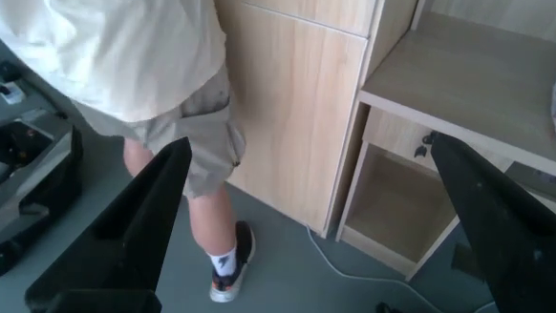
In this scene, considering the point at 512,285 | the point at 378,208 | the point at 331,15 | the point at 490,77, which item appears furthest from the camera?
the point at 378,208

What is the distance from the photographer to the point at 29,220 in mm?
1024

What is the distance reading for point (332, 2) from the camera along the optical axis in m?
0.54

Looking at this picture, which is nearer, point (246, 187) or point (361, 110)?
point (361, 110)

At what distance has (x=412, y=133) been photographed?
24.38 inches

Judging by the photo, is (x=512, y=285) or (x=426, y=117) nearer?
(x=512, y=285)

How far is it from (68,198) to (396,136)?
1.12 meters

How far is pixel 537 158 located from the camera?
1.688 ft

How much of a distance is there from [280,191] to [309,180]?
14.3 cm

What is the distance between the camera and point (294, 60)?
0.65m

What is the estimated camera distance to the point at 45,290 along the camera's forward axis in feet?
0.23

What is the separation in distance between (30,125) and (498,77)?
141.2 centimetres

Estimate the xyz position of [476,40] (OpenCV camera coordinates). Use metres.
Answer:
(0.466, -0.273, 0.735)

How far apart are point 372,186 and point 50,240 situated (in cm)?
111.7

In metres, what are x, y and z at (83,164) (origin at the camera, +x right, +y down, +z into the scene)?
(-0.777, 0.034, 1.256)

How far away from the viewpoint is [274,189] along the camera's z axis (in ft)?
3.29

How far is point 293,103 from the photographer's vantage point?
0.73 metres

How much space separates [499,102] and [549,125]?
8.8cm

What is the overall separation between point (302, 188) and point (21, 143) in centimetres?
101.2

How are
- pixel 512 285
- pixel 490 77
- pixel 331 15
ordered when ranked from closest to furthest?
pixel 512 285, pixel 331 15, pixel 490 77

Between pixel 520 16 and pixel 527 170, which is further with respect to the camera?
pixel 520 16

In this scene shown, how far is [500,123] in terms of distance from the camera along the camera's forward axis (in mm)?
559

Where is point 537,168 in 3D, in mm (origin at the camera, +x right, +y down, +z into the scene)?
(435, 20, 522)
